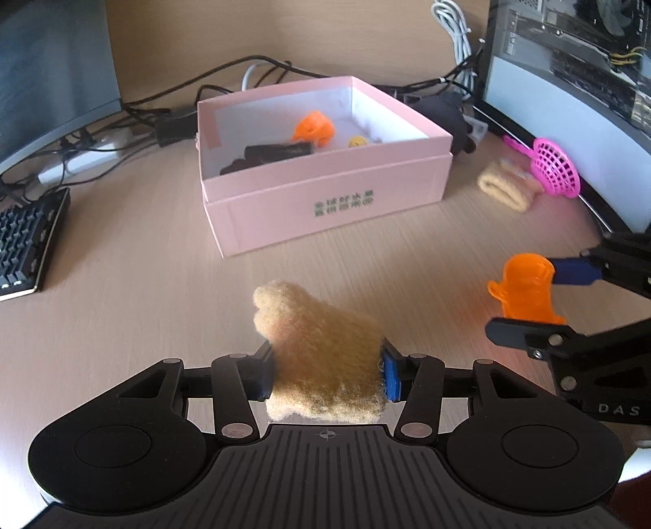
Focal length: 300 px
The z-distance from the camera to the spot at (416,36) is 36.8 cm.
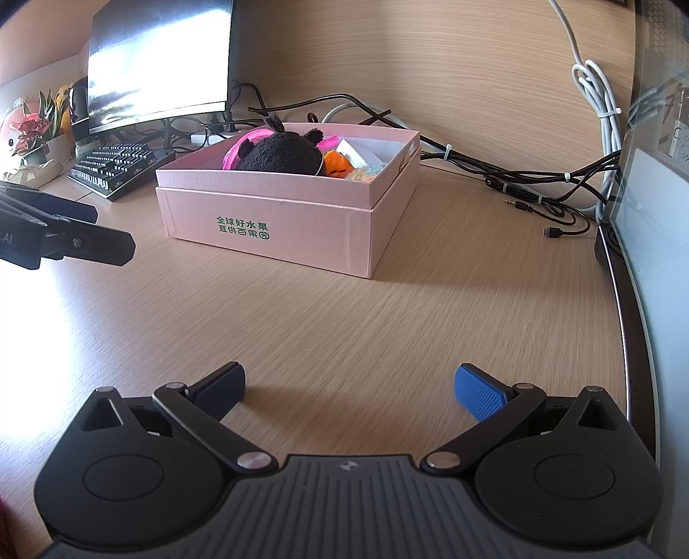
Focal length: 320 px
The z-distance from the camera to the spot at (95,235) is 12.0 cm.
